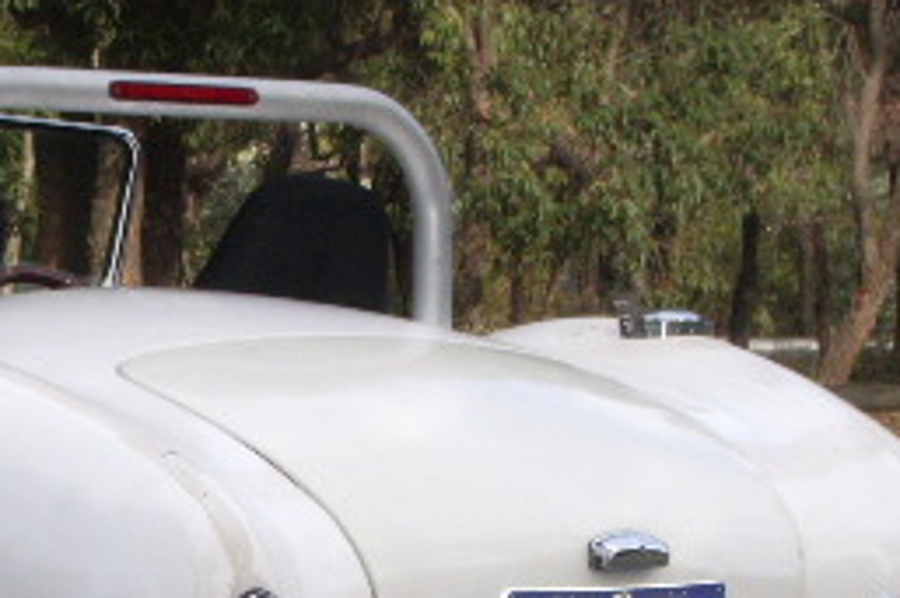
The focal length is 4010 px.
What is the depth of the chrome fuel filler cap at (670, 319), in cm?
581.5
